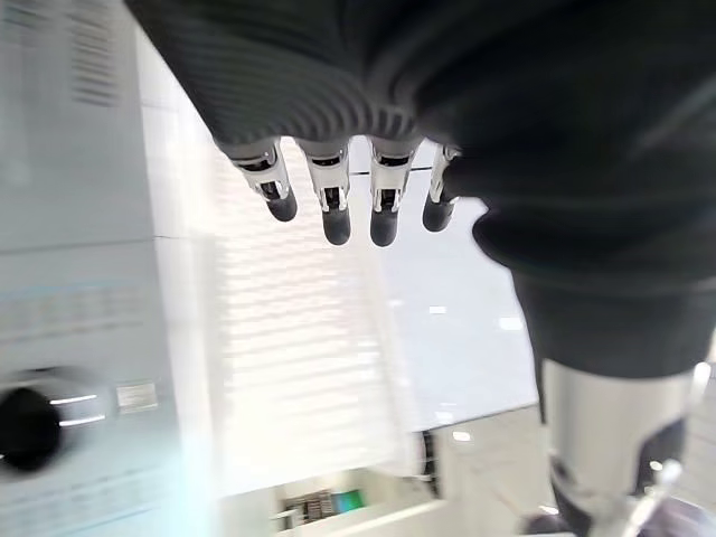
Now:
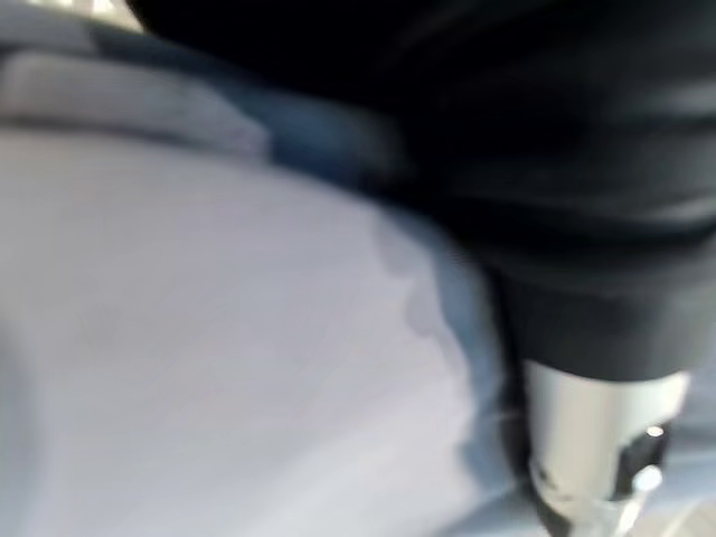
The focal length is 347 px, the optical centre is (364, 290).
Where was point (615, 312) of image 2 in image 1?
on the gripper
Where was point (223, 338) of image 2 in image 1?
out of view
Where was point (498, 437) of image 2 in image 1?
out of view
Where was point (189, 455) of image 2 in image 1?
out of view
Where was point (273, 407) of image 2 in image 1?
out of view
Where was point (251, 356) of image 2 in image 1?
out of view
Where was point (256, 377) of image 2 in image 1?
out of view
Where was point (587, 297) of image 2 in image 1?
on the gripper
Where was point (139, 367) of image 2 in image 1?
out of view
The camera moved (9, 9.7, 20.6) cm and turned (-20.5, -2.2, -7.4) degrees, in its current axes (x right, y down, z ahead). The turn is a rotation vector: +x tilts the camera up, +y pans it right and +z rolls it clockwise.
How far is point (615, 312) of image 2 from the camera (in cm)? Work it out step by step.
Same point in image 1: it moves with the camera, so can't triangulate
Depth by eye ≈ 5.7 cm
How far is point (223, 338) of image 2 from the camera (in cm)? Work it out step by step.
Same point in image 1: out of view, so can't triangulate
Depth by eye ≈ 5.6 cm
